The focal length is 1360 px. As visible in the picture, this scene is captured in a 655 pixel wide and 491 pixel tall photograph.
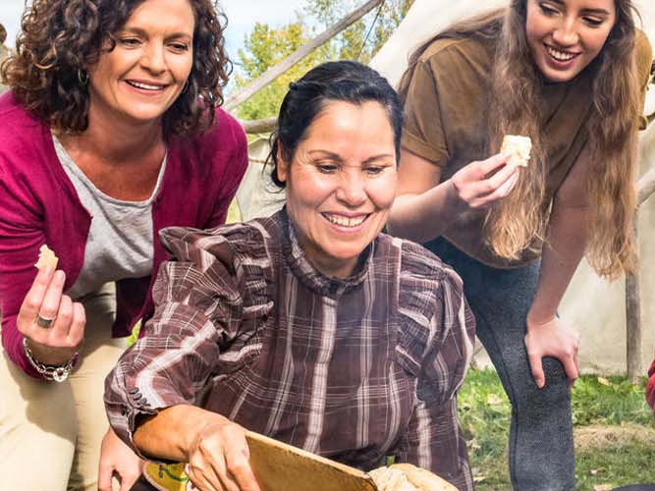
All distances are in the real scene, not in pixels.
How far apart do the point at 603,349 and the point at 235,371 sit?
104cm

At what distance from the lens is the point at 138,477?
2.93 metres

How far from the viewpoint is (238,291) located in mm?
2745

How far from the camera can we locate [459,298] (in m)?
3.02

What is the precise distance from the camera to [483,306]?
313 centimetres

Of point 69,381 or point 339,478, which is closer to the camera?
point 339,478

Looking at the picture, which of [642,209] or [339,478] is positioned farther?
[642,209]

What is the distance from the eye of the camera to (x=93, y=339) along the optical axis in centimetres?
305

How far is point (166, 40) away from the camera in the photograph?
2.76 m

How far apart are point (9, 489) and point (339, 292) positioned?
2.80 ft

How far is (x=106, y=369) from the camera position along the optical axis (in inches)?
121

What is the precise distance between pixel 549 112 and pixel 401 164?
1.19ft

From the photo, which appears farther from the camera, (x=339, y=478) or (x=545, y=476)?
(x=545, y=476)

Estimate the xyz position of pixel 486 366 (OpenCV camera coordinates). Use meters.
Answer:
(0.38, 0.29, 3.19)

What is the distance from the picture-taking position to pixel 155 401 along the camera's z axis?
8.36ft

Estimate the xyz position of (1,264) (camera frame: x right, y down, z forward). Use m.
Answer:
(-0.66, 0.04, 2.83)

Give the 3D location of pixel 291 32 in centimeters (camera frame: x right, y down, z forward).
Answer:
(-8, -49, 314)

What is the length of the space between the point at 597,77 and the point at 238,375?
1041mm

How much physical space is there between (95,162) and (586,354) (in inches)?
50.6

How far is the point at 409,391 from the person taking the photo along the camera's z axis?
115 inches

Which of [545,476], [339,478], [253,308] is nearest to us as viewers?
[339,478]

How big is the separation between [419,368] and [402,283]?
0.19 m

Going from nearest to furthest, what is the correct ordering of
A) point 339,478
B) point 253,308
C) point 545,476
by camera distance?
point 339,478
point 253,308
point 545,476
